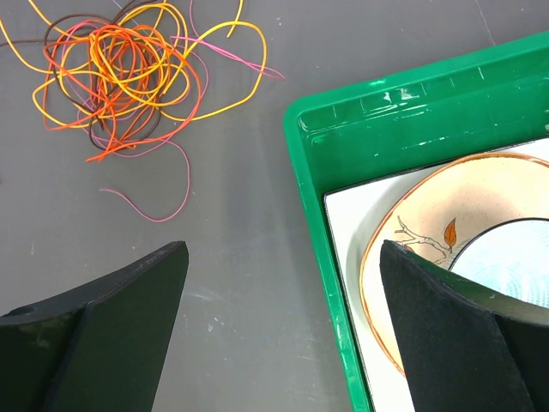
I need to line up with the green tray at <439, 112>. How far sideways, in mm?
Right by 137mm

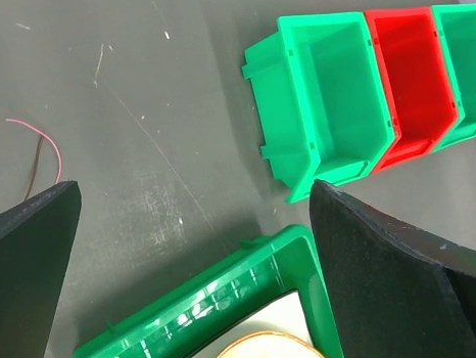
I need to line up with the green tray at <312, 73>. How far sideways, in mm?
Right by 145mm

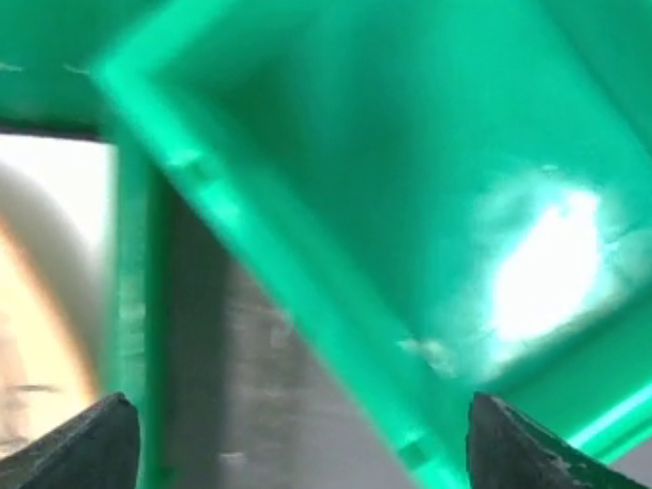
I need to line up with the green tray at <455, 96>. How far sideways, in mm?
Right by 48mm

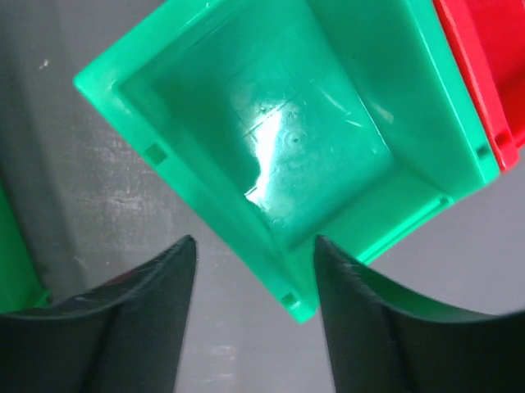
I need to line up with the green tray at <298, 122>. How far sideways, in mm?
Right by 26mm

